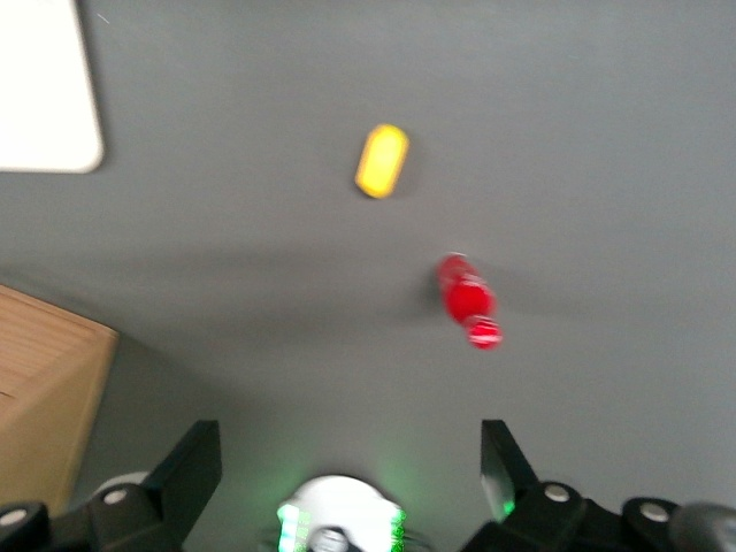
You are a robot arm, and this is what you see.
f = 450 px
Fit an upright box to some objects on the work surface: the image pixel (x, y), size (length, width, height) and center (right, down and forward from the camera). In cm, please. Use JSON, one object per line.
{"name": "red bottle", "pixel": [468, 299], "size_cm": [4.3, 4.3, 18.4], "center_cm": [10.8, 1.5, 49.6]}

